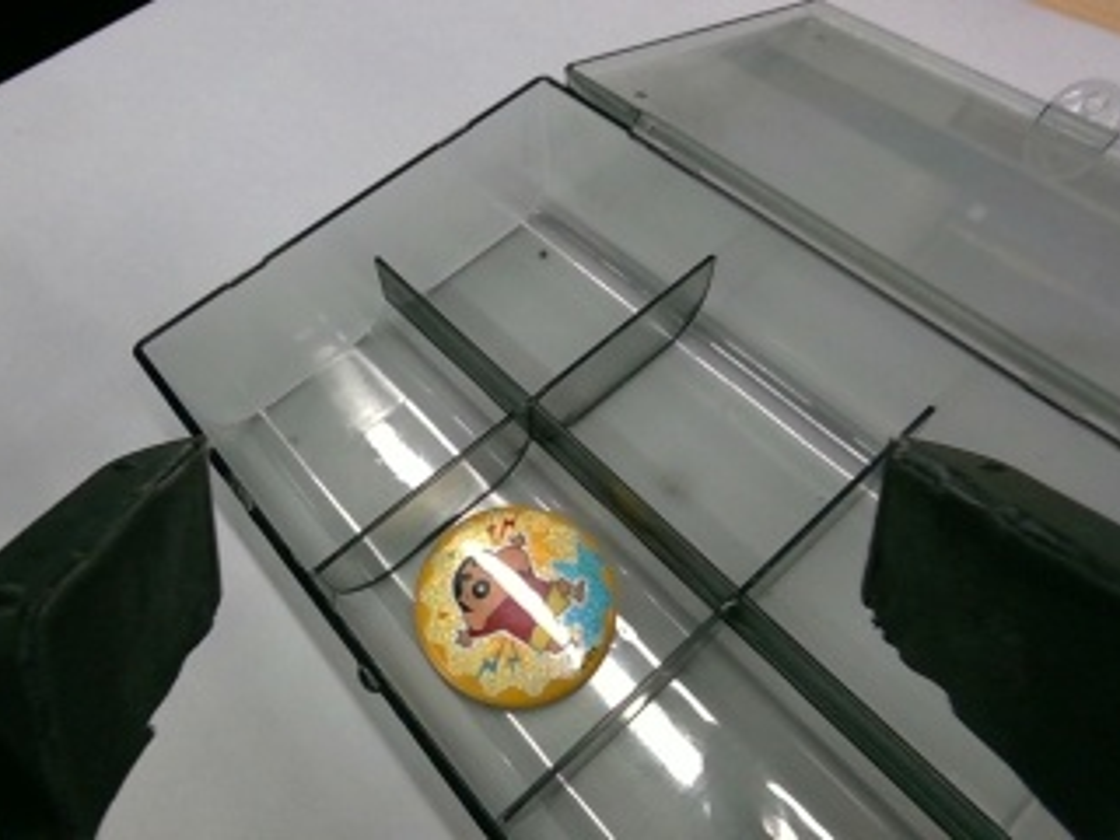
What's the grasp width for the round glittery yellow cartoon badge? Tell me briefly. It's about 4.2 cm across.
